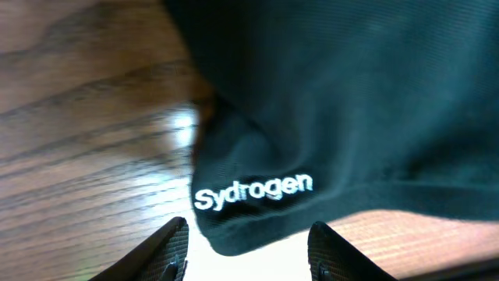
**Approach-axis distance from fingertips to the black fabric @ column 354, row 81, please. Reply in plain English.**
2.5 centimetres in the pointing direction.

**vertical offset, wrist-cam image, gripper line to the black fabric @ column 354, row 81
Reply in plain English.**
Roughly 5.0 centimetres up.

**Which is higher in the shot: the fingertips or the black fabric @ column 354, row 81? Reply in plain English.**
The black fabric @ column 354, row 81 is higher in the shot.

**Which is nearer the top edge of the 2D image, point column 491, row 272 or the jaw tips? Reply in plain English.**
The jaw tips are nearer the top of the 2D image than point column 491, row 272.

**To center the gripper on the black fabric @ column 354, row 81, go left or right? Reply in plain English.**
Right, that's it.

